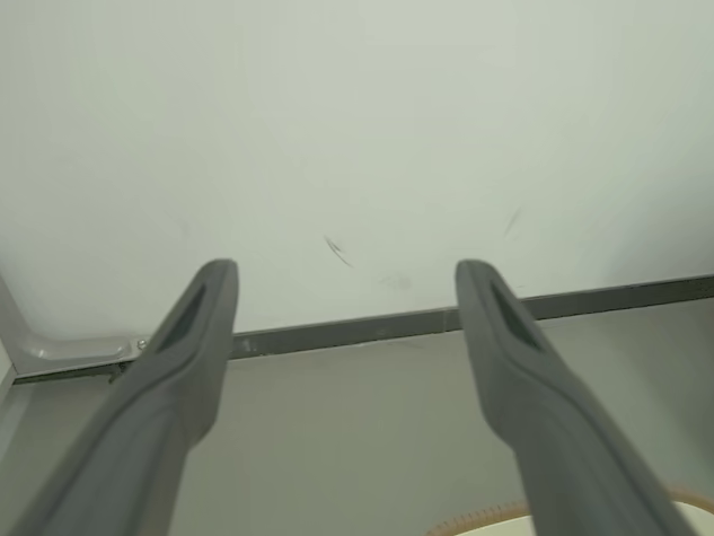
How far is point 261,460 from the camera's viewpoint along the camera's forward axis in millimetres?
764

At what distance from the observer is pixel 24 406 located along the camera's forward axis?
2.836 ft

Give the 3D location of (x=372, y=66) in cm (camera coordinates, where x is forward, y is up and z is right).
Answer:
(71.2, 26.8, 2.1)

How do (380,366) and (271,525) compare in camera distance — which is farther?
(380,366)

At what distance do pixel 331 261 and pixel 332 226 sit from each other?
0.06 m

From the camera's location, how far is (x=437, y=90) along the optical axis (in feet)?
2.42

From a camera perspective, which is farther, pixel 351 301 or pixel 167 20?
pixel 351 301

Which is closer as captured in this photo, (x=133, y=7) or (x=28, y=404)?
(x=133, y=7)

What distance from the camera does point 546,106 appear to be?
2.492 ft

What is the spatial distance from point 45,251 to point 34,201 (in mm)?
82

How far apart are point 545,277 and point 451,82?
1.248ft

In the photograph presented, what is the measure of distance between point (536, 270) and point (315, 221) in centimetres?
38.0

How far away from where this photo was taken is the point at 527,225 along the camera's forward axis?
0.86 m

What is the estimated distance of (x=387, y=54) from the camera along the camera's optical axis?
2.312ft

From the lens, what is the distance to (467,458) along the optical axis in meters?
0.74

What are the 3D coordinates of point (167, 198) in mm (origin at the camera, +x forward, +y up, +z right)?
(788, 102, -274)

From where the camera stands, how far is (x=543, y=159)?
80.5 cm

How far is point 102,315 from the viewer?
34.75 inches

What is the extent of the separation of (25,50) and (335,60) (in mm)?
392

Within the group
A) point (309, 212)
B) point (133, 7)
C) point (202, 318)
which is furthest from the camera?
point (309, 212)

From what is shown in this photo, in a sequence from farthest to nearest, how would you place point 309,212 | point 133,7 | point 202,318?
1. point 309,212
2. point 133,7
3. point 202,318

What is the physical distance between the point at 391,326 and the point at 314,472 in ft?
0.95

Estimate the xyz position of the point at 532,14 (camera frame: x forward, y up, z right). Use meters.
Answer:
(0.690, 0.331, 0.229)
